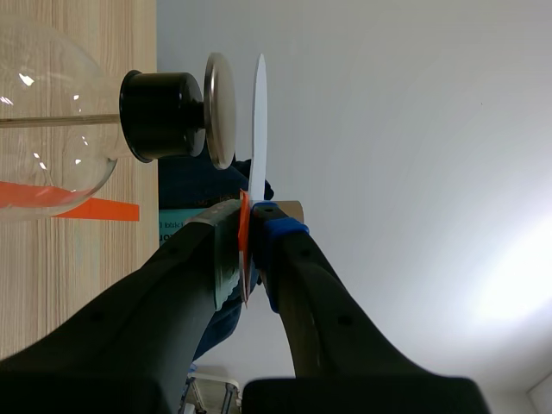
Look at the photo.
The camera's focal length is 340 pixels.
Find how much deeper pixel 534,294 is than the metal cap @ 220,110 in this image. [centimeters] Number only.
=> 134
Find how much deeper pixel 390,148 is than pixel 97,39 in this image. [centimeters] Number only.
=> 69
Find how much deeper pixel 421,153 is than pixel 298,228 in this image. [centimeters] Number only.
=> 92
